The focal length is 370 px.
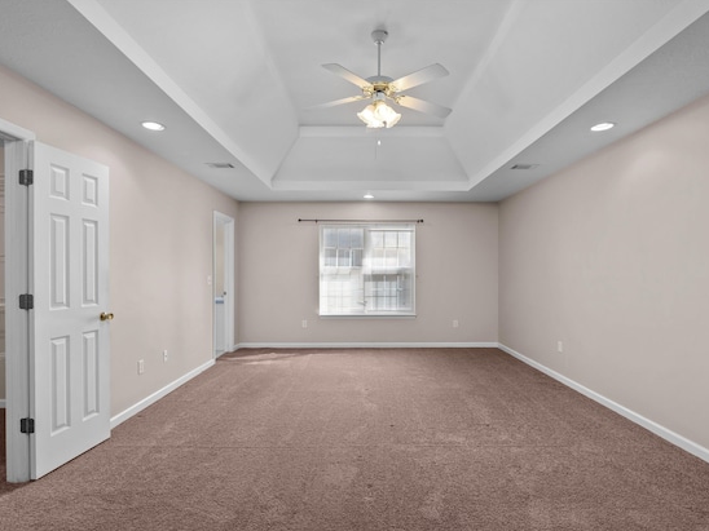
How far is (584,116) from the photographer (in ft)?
9.37

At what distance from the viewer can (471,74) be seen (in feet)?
11.6

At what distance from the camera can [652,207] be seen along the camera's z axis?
2967mm

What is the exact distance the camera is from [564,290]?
168 inches

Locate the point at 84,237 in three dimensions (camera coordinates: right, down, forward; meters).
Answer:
(-1.91, -0.20, 2.71)

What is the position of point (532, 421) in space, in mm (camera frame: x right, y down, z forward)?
(1524, 1339, 3153)

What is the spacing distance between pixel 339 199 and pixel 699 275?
4.55 meters

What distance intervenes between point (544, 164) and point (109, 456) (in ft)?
15.6

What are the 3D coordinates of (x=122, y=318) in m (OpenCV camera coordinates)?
(-2.01, 0.46, 3.29)

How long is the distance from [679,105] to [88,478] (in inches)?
184

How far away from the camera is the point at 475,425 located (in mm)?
3084

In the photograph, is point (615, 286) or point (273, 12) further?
point (615, 286)

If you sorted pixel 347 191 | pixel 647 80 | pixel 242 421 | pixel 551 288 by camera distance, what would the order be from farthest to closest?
pixel 347 191 → pixel 551 288 → pixel 242 421 → pixel 647 80

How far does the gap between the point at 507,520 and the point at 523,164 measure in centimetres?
347

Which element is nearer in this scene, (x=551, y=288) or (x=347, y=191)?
(x=551, y=288)

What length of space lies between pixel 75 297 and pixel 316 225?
398 centimetres

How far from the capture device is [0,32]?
1924 mm

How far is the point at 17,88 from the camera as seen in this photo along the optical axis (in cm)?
232

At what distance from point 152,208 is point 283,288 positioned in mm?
2843

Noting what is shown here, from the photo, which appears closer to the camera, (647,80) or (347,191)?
(647,80)

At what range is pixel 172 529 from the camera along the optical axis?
74.0 inches

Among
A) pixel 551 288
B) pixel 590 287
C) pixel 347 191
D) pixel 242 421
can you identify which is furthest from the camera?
pixel 347 191

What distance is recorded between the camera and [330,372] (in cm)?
475
